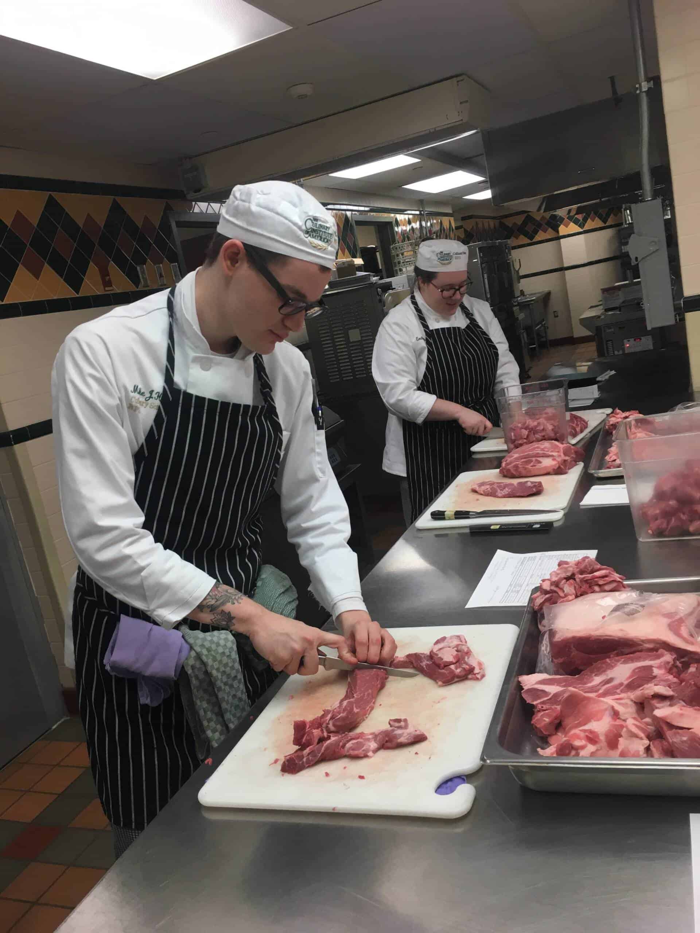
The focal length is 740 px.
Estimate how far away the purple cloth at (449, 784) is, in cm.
105.1
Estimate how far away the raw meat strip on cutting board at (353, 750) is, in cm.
116.0
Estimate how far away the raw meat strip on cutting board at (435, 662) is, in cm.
133.1
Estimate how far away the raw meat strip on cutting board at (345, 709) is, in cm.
124.5
